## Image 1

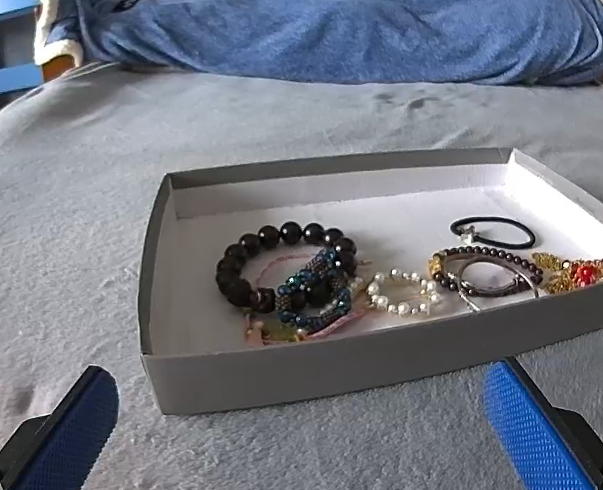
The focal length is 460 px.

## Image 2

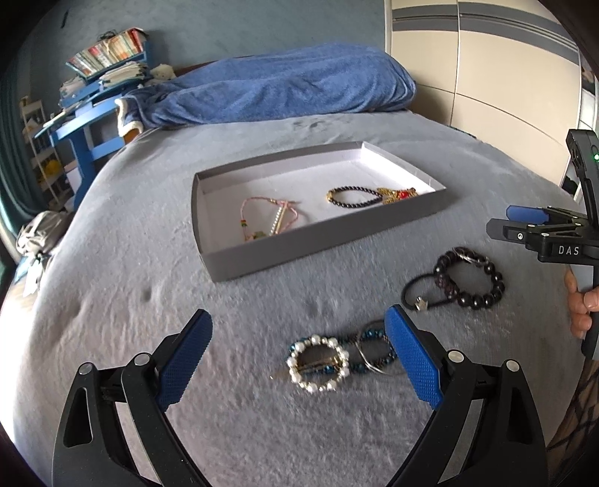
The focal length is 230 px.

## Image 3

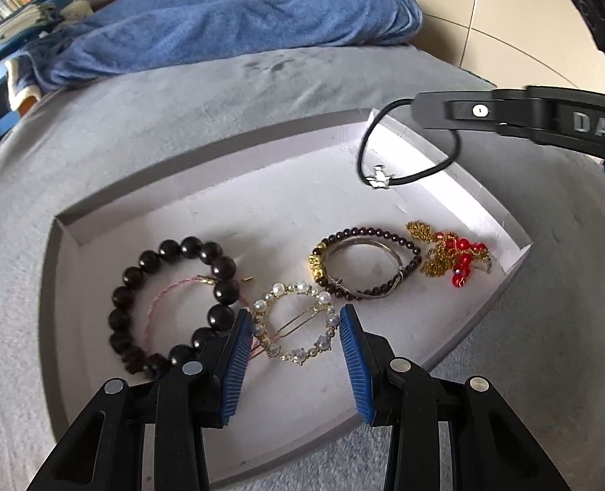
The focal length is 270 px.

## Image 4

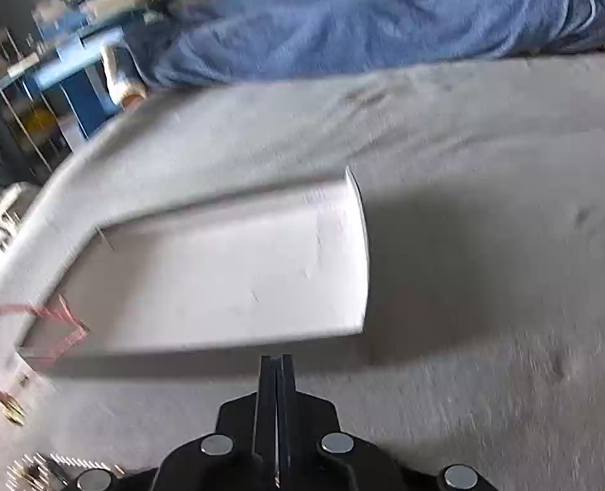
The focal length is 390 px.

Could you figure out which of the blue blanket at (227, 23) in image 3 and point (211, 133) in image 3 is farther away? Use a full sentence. Comparing how far the blue blanket at (227, 23) in image 3 and point (211, 133) in image 3 are from the camera, the farther is the blue blanket at (227, 23) in image 3.
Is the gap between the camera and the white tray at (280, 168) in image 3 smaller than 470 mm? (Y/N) Y.
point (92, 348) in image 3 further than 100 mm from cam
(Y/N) Y.
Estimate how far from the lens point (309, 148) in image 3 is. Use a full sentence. The camera is separated from point (309, 148) in image 3 by 230 mm.
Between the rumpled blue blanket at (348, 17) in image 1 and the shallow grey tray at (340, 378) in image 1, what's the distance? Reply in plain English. Straight-line distance, the rumpled blue blanket at (348, 17) in image 1 to the shallow grey tray at (340, 378) in image 1: 906 mm.
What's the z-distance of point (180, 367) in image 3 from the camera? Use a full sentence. The depth of point (180, 367) in image 3 is 73 mm.
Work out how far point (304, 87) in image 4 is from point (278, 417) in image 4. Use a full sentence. The 3D distance between point (304, 87) in image 4 and point (278, 417) in image 4 comes to 792 mm.
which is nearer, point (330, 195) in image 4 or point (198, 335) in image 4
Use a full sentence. Of point (330, 195) in image 4 and point (198, 335) in image 4, the shallower in depth is point (198, 335) in image 4.
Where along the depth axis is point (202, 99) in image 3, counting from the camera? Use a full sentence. The distance between the lens and point (202, 99) in image 3 is 334 mm.
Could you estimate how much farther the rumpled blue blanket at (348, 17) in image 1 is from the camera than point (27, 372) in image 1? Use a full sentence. Measured from the camera, the rumpled blue blanket at (348, 17) in image 1 sits behind point (27, 372) in image 1 by 706 mm.
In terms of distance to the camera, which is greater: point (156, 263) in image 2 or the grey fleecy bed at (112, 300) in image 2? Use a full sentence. Seen from the camera, of point (156, 263) in image 2 and the grey fleecy bed at (112, 300) in image 2 the further one is point (156, 263) in image 2.
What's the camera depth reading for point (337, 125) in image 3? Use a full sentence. The camera sees point (337, 125) in image 3 at a depth of 228 mm.
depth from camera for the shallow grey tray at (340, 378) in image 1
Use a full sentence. The depth at the shallow grey tray at (340, 378) in image 1 is 182 mm.
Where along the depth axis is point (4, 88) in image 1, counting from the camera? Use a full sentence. Measured from the camera, point (4, 88) in image 1 is 1462 mm away.
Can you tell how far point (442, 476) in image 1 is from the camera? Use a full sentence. The camera sees point (442, 476) in image 1 at a depth of 152 mm.
